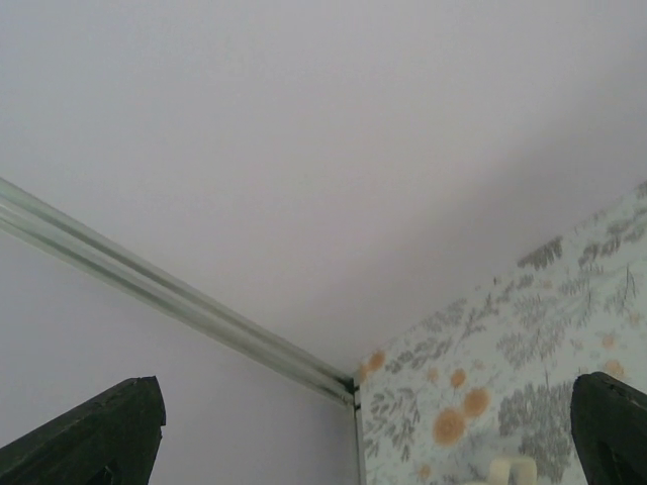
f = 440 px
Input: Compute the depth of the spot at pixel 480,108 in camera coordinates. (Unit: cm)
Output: 39.9 centimeters
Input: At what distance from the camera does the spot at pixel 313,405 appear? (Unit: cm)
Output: 60.1 centimeters
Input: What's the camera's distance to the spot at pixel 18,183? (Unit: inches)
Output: 17.8 inches
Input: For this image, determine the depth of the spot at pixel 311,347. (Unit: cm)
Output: 61.4 centimeters
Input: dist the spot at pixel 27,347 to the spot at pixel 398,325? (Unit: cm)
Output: 40.7 centimeters
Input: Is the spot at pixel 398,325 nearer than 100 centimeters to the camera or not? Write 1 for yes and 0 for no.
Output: 1
